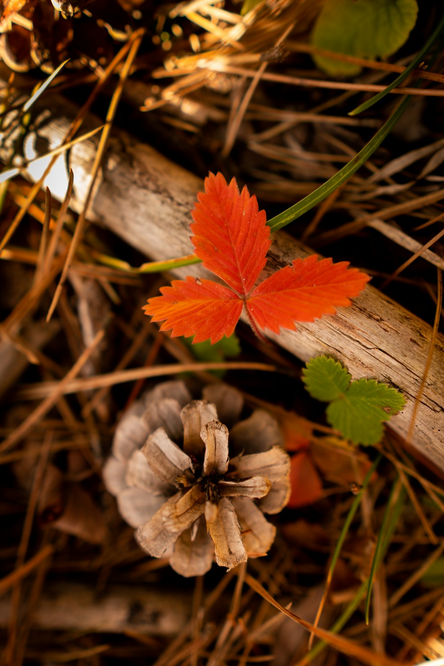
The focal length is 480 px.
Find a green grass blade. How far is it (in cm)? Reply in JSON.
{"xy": [349, 519], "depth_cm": 15.1}
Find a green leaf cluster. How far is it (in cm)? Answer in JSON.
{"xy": [351, 399], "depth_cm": 13.7}
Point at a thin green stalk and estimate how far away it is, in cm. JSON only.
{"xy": [338, 175], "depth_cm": 13.0}
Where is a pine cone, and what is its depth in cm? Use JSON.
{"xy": [198, 476], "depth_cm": 13.3}
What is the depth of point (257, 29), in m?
0.153
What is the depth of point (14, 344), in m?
0.181
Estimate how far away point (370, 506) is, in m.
0.175
